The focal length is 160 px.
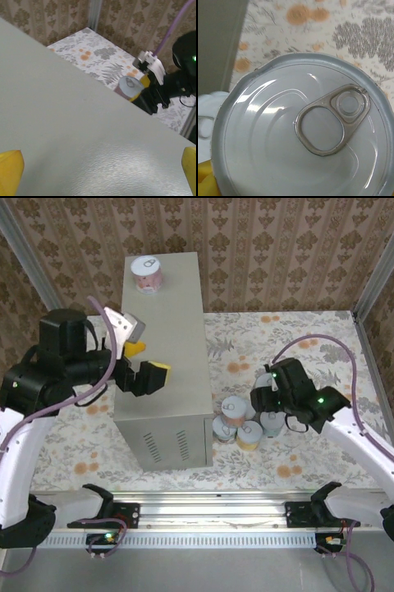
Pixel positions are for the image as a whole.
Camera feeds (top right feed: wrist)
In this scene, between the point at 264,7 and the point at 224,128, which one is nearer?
the point at 224,128

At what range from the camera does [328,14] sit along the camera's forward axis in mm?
296

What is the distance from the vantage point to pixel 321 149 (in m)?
0.065

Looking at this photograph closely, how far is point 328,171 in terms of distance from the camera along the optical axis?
6.3 centimetres

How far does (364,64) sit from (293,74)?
231 mm

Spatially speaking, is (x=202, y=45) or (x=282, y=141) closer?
(x=282, y=141)

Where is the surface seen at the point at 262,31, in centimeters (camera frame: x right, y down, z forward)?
(-6.3, -12.8, 30.7)

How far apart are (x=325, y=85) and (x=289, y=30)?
26.0 centimetres

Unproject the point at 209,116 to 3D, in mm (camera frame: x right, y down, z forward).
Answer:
(-81, 17, 152)

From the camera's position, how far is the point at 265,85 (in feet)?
0.243

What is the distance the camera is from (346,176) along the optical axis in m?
0.061

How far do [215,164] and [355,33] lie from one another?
294 millimetres

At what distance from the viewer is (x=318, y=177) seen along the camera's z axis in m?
0.063

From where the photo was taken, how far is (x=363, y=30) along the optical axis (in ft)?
0.920

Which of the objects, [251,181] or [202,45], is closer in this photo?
[251,181]

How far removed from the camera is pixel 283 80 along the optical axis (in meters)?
0.074

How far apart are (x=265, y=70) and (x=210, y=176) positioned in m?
0.050
